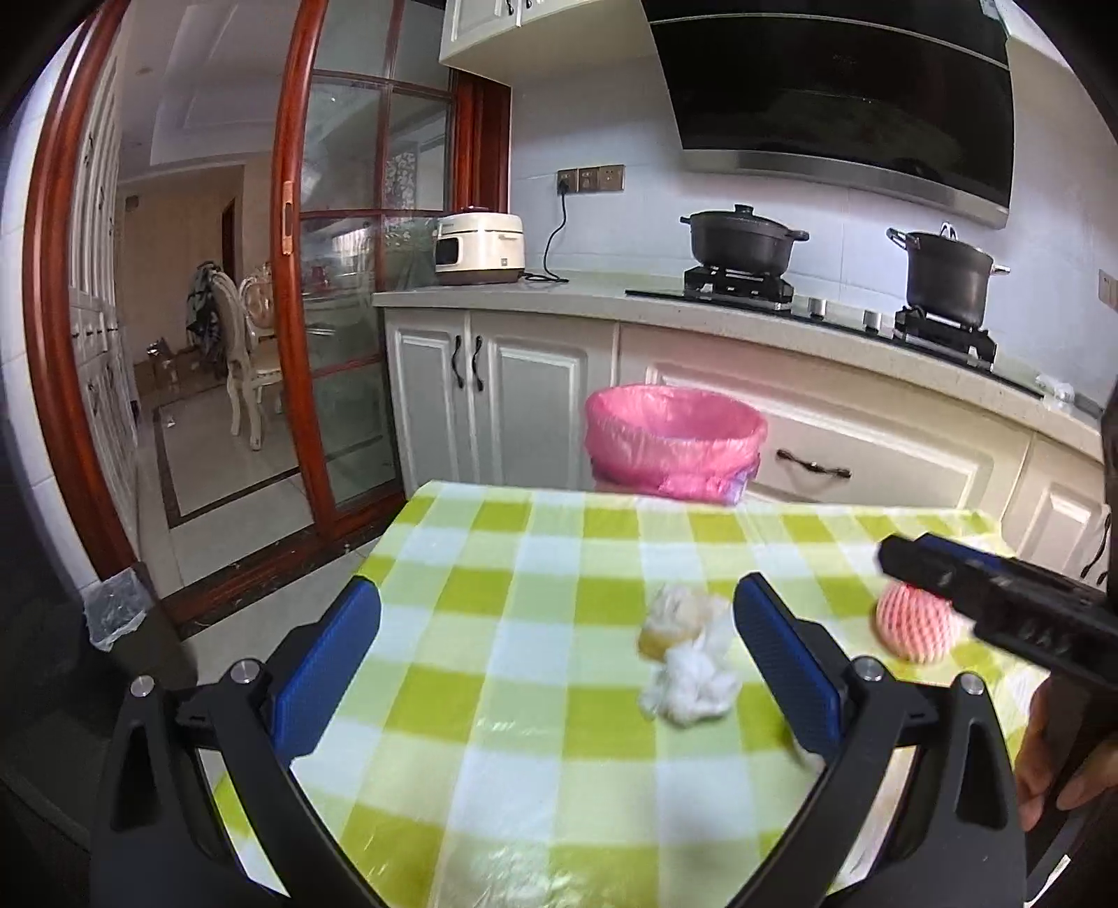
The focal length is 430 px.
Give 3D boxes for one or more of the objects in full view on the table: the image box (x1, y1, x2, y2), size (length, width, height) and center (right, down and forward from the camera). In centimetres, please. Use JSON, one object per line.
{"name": "white crumpled plastic bag", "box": [639, 608, 743, 727], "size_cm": [5.9, 4.9, 4.9], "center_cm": [8.4, 14.1, 23.0]}

